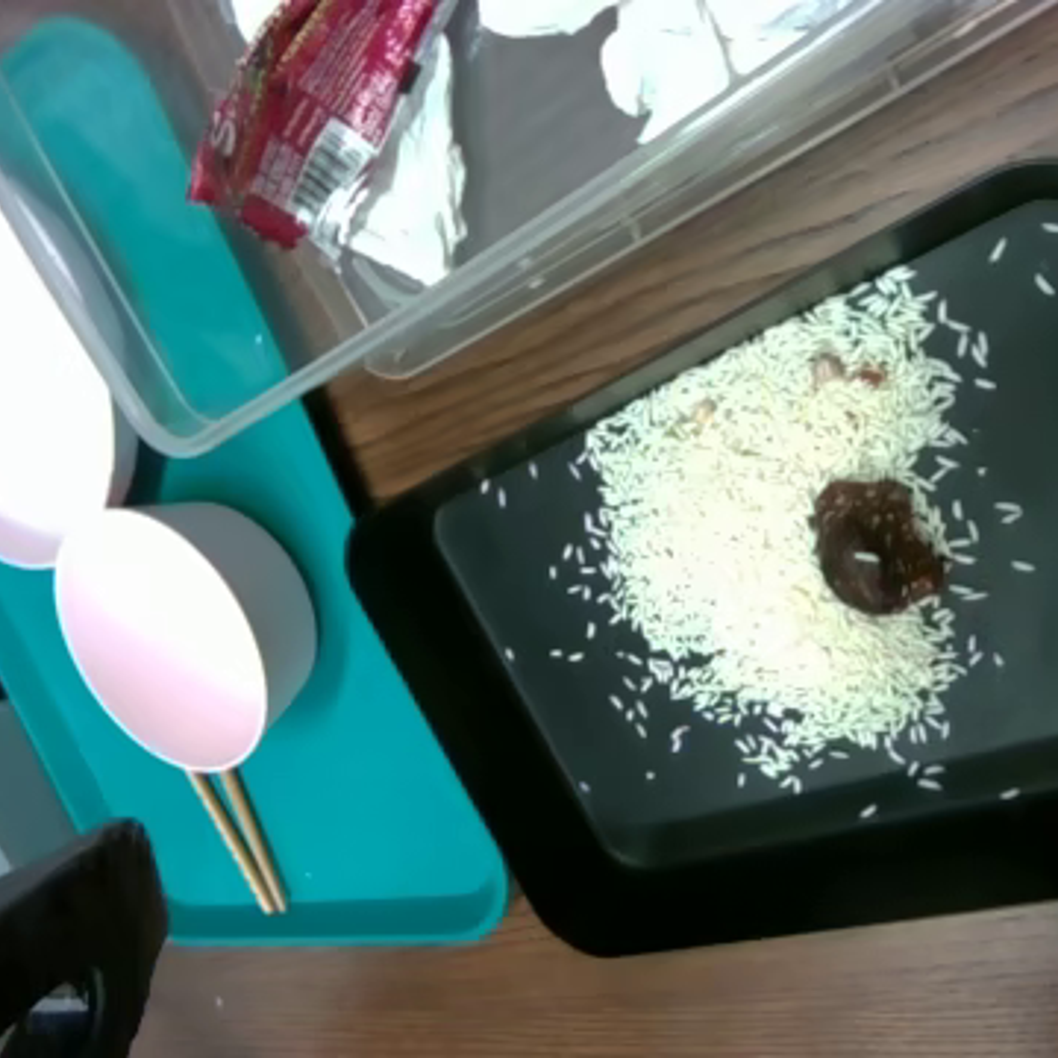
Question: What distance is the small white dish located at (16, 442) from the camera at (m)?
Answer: 0.46 m

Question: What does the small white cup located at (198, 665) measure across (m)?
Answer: 0.11 m

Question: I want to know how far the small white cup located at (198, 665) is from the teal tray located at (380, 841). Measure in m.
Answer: 0.12 m

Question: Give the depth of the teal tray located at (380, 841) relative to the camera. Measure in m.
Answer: 0.45 m

